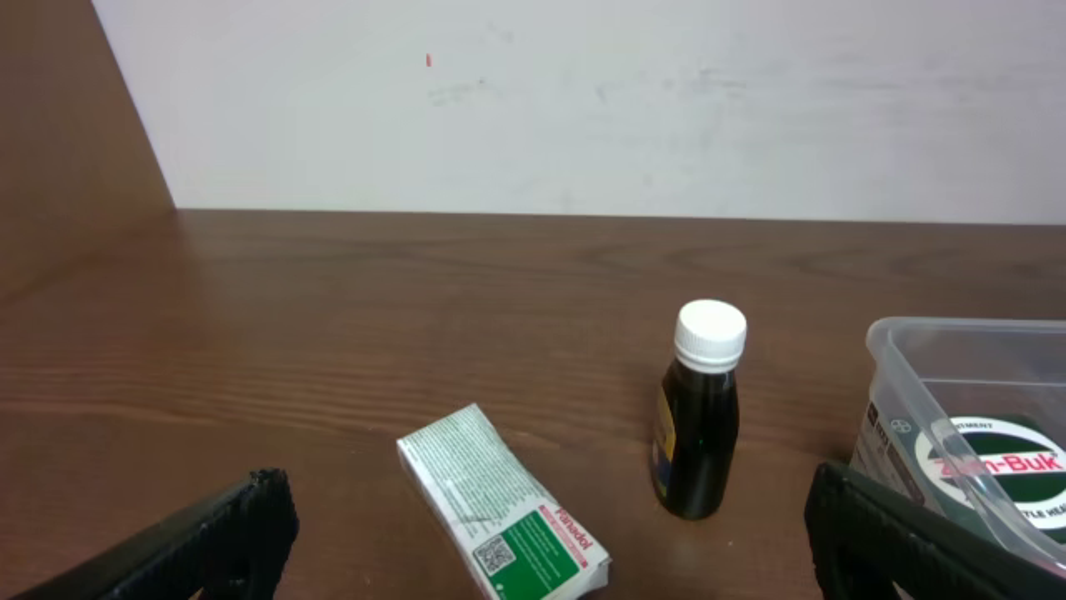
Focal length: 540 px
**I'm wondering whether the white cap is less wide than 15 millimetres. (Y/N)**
N

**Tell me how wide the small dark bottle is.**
approximately 38 millimetres

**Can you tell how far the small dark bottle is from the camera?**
approximately 244 millimetres

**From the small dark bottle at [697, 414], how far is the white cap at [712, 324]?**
approximately 43 millimetres

